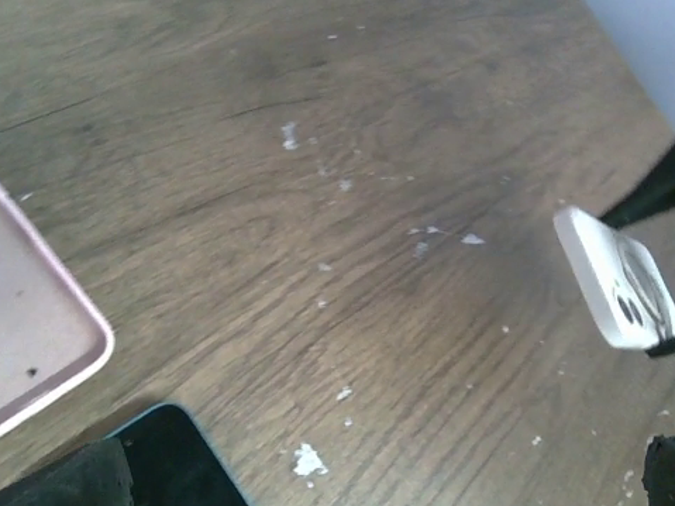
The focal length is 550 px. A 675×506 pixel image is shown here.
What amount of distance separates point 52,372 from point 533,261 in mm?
335

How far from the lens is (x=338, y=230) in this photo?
1.148 ft

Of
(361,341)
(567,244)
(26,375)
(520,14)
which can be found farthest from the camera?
(520,14)

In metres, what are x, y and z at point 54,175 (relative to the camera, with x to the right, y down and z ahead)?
(-0.138, -0.038, 0.282)

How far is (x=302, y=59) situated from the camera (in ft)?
1.288

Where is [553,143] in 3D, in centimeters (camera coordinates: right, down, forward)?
(20.2, -10.3, 50.5)

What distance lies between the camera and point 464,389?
348mm

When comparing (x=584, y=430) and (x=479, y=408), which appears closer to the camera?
(x=479, y=408)

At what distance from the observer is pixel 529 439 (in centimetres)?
35.7

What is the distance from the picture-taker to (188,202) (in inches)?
12.21

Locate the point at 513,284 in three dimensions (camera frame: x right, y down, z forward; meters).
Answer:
(0.133, 0.023, 0.407)

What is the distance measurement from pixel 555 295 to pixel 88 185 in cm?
33.5

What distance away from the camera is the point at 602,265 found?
26.6 cm

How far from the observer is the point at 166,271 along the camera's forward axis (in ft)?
0.950

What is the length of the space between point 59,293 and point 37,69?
0.124m

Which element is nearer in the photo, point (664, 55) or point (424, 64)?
point (424, 64)

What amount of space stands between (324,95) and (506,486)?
28.7 cm

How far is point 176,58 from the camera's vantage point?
13.52 inches

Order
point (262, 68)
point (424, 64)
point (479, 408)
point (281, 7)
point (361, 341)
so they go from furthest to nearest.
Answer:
point (424, 64), point (281, 7), point (262, 68), point (479, 408), point (361, 341)

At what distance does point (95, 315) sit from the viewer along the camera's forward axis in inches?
9.94

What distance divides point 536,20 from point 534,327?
35.6 cm

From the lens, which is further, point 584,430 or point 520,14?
point 520,14

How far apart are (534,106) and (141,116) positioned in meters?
0.359
